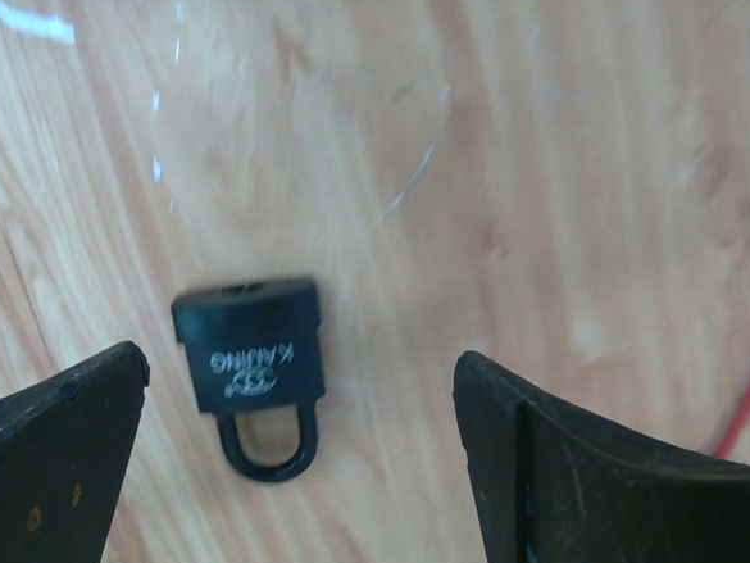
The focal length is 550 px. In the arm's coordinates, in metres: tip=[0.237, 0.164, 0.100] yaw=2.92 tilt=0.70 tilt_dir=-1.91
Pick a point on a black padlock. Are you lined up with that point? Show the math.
Black padlock: pixel (246, 323)
Going straight down, the gripper lands at: (290, 311)
Offset right in the image ≈ -0.015 m
Offset up in the image ≈ -0.004 m
Image right, in the arm's axes = (cos(yaw), sin(yaw)) = (cos(2.92), sin(2.92)) = (-0.976, 0.220)
Image up, in the arm's axes = (-sin(yaw), cos(yaw)) = (-0.220, -0.976)
Move = offset right × image right + offset up × image up = -0.015 × (-0.976, 0.220) + (-0.004) × (-0.220, -0.976) = (0.016, 0.001) m
Goal = tip + move = (0.237, 0.164) + (0.016, 0.001) = (0.253, 0.165) m
Distance to move = √(0.016² + 0.001²) = 0.016 m
Lined up (within 0.02 m)? 0.016 < 0.02, so yes
